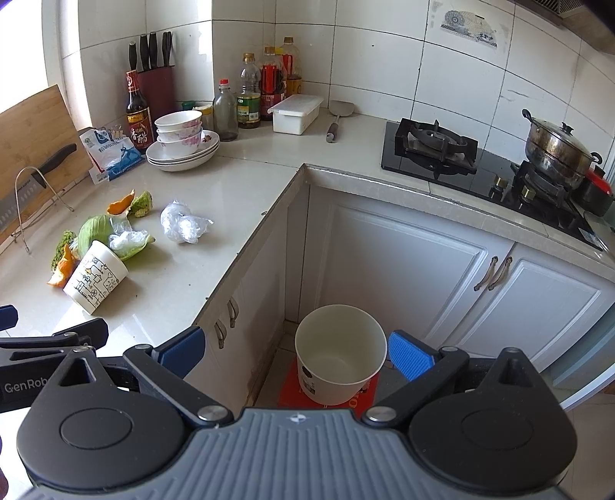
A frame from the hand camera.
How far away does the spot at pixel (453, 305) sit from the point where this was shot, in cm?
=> Approximately 83.3 centimeters
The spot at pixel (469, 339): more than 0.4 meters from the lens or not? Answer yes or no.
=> Yes
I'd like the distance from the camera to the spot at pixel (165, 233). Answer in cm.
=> Approximately 43.9 centimeters
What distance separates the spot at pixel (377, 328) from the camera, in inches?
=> Approximately 29.8 inches
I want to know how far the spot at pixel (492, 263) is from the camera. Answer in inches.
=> Approximately 26.5 inches
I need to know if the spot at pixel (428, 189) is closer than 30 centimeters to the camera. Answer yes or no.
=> No
